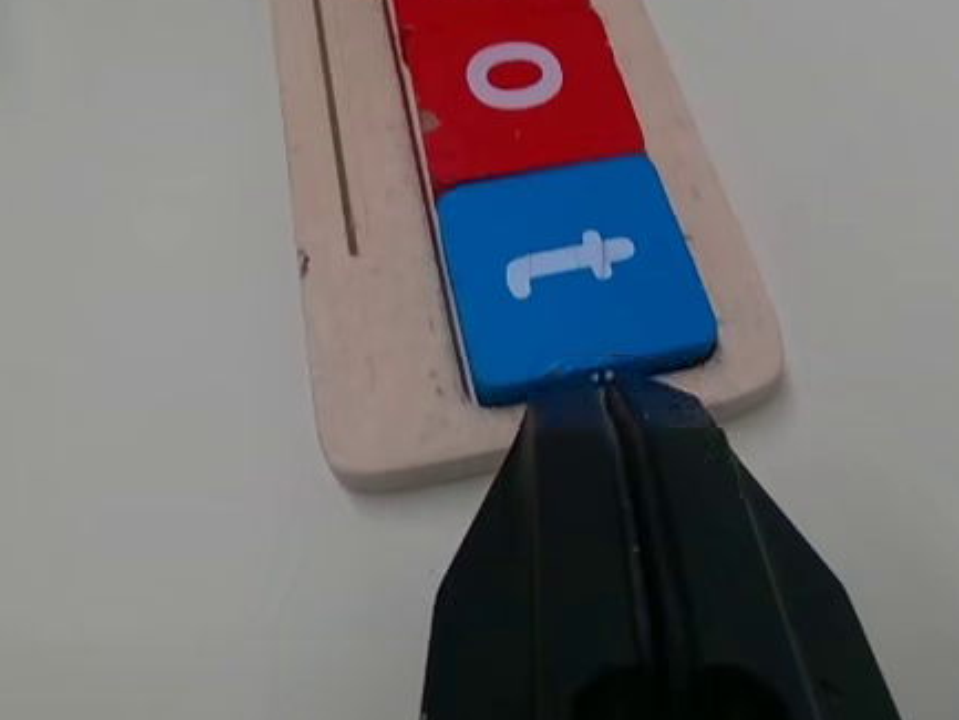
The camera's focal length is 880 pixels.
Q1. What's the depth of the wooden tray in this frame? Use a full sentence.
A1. In camera coordinates, the wooden tray has a depth of 0.120 m.

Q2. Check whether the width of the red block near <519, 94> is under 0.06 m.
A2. yes

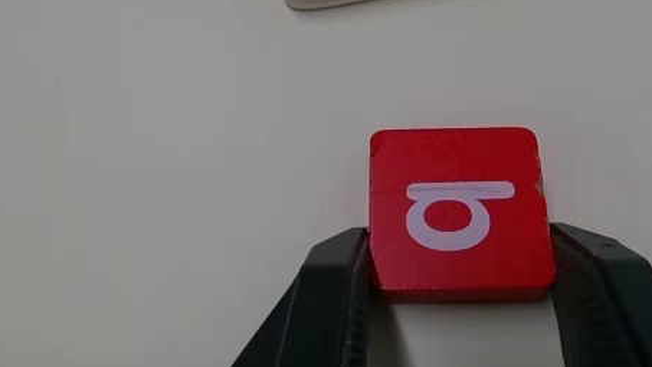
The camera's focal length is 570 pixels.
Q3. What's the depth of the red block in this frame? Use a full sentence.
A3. In camera coordinates, the red block has a depth of 0.097 m.

